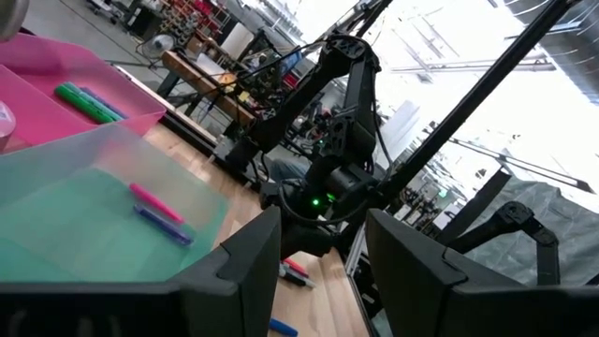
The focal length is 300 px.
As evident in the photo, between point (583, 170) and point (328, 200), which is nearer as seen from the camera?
point (328, 200)

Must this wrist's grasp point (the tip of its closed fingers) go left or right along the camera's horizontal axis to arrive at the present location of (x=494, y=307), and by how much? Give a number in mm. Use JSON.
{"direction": "right", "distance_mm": 21}

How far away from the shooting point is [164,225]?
403 mm

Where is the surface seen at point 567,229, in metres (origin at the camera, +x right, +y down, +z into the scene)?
(1.751, 0.382, 1.974)

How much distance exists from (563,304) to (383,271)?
5.5cm

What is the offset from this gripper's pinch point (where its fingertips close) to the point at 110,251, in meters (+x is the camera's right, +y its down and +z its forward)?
(-0.210, 0.064, 0.206)

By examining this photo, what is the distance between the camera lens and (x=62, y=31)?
329.6 centimetres

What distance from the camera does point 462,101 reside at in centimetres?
74.9

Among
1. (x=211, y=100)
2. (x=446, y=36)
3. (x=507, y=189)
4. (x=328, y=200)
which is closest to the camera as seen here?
(x=328, y=200)

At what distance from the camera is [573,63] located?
8.321ft

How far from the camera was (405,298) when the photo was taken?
3.03 inches

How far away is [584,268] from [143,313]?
2547 millimetres

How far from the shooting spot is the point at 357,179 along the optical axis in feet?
1.46

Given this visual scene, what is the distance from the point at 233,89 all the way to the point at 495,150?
390.5 cm

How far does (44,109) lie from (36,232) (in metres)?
0.15

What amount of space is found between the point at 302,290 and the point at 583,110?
12.667 ft

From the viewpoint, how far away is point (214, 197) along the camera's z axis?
17.50 inches

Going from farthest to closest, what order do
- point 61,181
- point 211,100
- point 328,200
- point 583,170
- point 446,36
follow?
point 446,36 > point 583,170 > point 211,100 > point 328,200 > point 61,181

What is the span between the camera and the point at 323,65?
2.101 ft

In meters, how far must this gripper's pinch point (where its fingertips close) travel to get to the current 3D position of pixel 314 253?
0.38

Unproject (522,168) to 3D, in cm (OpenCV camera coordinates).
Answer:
(293.4, -5.0, 398.4)

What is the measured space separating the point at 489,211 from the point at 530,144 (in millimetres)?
2192

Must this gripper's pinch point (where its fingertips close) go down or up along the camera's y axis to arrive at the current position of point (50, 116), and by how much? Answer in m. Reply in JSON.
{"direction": "up", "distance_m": 0.082}

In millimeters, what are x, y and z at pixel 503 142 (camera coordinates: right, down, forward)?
(2773, -400, 4138)

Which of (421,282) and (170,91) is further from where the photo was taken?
(170,91)

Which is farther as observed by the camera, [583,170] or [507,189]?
[583,170]

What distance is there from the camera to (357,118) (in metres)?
0.48
